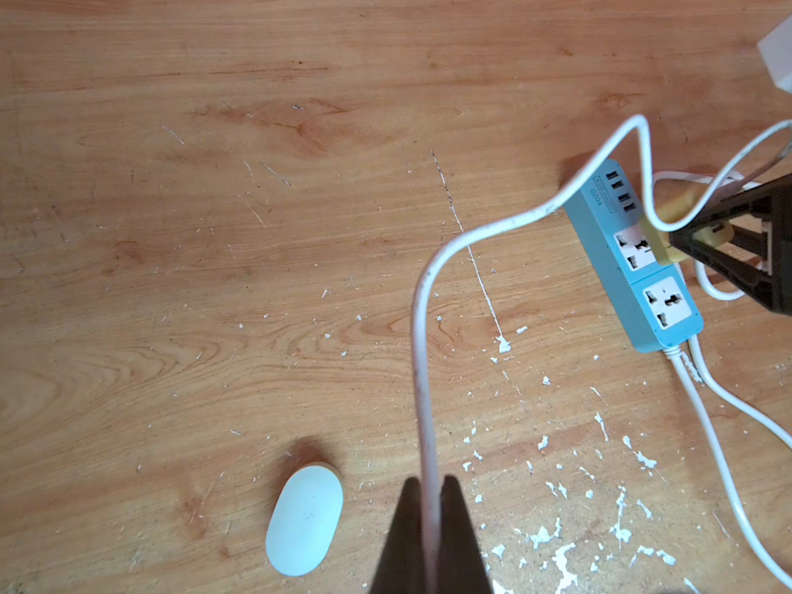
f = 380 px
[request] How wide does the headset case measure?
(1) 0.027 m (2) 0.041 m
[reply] (2) 0.041 m
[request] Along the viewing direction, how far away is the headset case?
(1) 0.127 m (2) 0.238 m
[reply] (2) 0.238 m
